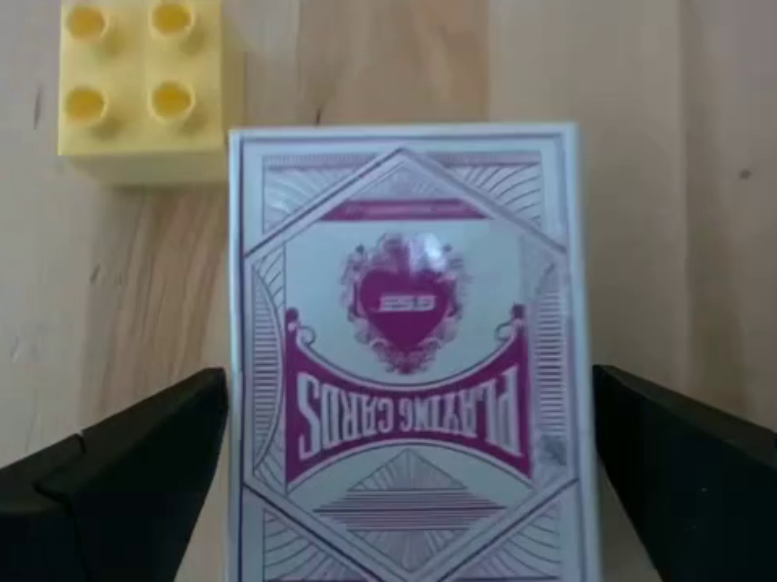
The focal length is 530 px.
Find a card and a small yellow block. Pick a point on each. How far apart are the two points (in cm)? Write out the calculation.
Card: at (415, 463), depth: about 9.0 cm
Small yellow block: at (152, 55), depth: about 9.7 cm
Offset in the image plane: about 8.8 cm
Depth offset = 9.7 - 9.0 = 0.7 cm
Total distance = sqrt(offset in the image plane^2 + depth offset^2) = sqrt(8.8^2 + 0.7^2) = 8.8 cm
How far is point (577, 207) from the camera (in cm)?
9.4
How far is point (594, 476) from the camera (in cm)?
9.0
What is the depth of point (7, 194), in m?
0.12
